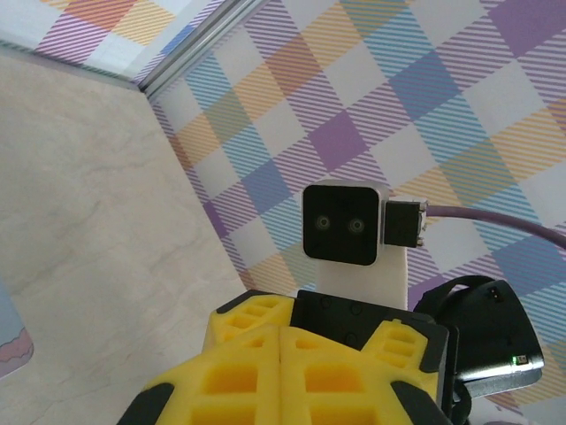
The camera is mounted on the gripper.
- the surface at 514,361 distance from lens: 202 mm
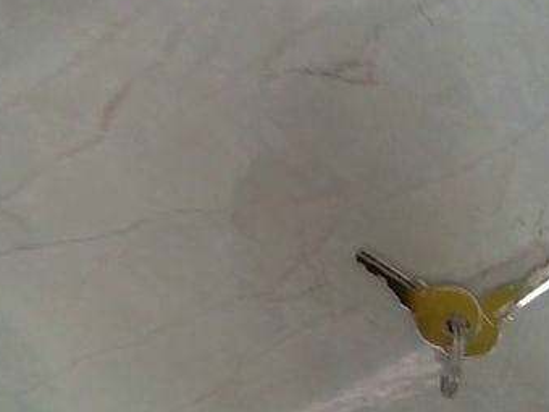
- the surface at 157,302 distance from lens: 146 mm
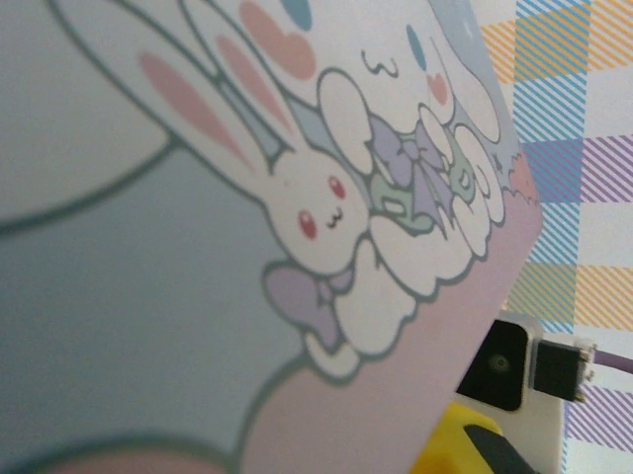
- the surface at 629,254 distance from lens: 515 mm
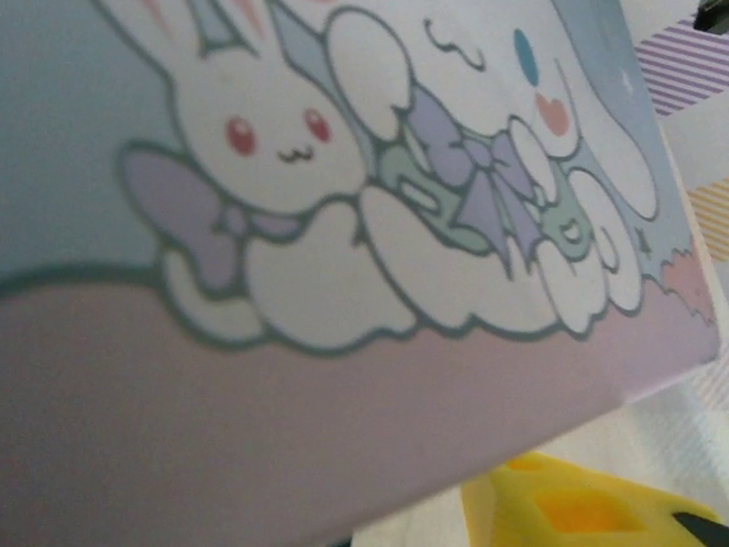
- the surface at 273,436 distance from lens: 40 mm
